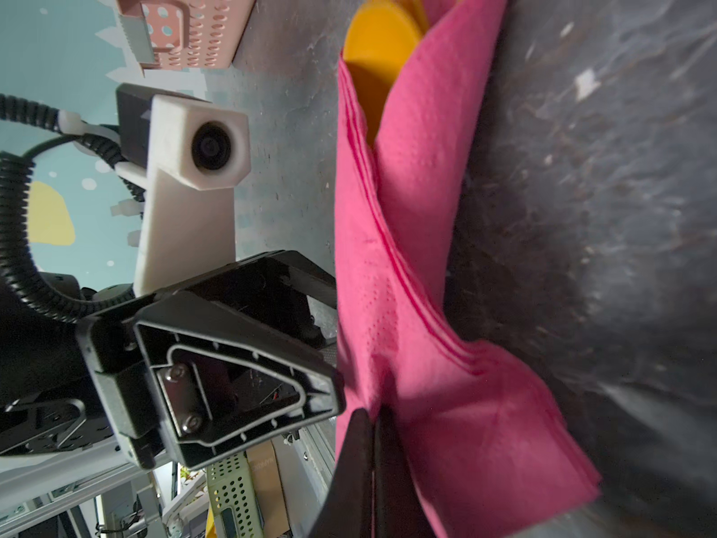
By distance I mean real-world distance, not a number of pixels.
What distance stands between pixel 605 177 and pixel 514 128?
2.3cm

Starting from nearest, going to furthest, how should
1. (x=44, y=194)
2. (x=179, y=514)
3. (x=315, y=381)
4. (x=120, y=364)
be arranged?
(x=315, y=381), (x=120, y=364), (x=44, y=194), (x=179, y=514)

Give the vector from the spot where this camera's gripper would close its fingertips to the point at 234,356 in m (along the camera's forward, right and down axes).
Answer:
(0.018, -0.049, -0.017)

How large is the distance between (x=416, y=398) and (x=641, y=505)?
0.168 ft

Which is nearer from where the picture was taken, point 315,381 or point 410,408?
point 410,408

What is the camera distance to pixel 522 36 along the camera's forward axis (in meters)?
0.063

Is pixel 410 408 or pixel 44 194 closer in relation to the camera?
pixel 410 408

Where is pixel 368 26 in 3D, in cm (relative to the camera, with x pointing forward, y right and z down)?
(7.5, 0.3, -5.8)

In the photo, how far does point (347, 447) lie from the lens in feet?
0.255

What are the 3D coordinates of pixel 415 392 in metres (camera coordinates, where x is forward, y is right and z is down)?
(0.080, 0.015, 0.030)

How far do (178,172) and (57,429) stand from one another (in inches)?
7.48

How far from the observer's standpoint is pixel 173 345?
0.116 meters

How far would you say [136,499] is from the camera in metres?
0.805

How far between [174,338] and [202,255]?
0.049 metres

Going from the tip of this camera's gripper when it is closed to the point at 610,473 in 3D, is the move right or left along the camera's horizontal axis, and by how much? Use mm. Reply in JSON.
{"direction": "right", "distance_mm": 54}

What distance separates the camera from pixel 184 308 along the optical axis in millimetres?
120

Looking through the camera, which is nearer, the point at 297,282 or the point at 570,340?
the point at 570,340

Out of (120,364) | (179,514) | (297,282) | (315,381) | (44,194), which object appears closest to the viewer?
(315,381)

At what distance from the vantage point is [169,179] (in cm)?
13.0

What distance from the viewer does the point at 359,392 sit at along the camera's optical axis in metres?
0.094

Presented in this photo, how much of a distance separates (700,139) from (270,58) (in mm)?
240

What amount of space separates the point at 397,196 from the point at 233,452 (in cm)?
11.3

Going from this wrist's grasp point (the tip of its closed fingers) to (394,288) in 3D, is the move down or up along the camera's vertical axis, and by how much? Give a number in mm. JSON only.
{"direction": "up", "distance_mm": 42}

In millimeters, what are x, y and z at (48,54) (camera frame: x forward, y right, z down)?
(516, -515, -334)

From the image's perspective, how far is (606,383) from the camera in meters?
0.064

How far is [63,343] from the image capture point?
0.527 feet

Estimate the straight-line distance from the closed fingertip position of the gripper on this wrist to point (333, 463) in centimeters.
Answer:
23.2
